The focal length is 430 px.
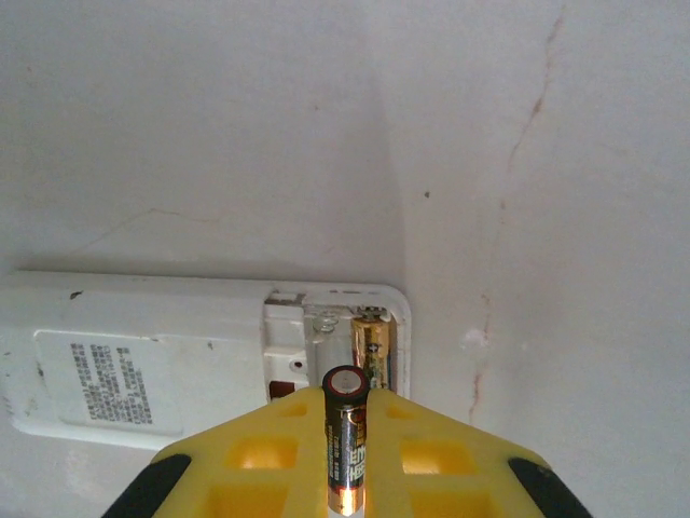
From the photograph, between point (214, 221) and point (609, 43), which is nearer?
point (609, 43)

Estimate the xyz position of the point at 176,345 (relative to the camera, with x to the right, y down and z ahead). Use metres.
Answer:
(-0.043, 0.023, 0.110)

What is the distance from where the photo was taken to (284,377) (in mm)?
110

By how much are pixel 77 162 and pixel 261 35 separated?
0.06 m

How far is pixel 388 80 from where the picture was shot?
0.10 metres

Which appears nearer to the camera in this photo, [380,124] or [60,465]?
[380,124]

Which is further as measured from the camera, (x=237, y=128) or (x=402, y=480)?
(x=237, y=128)

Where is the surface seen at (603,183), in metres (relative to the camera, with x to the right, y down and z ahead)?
(0.060, -0.017, 0.097)

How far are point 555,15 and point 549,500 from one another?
3.61 inches

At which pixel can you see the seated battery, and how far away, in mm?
(372, 351), 106 mm

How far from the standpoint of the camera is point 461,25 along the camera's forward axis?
0.303ft

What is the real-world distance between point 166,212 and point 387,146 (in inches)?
2.50

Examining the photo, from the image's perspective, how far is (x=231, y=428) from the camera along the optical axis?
7.2cm

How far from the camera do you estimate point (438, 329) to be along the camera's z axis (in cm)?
11.5

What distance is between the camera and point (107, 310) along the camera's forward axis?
0.11m

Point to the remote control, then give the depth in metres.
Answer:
(162,356), 0.111 metres

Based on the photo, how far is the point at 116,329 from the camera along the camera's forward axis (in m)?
0.11

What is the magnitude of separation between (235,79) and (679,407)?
0.464 ft

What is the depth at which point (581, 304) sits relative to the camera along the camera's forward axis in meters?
0.11
